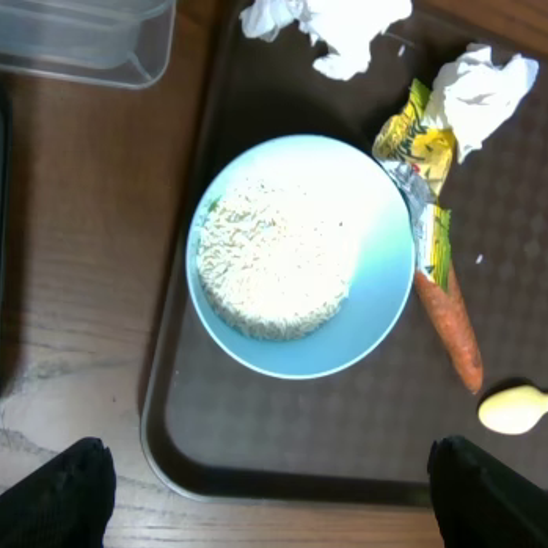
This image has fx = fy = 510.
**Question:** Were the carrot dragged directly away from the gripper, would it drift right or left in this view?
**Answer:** right

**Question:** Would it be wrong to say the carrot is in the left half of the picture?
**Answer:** yes

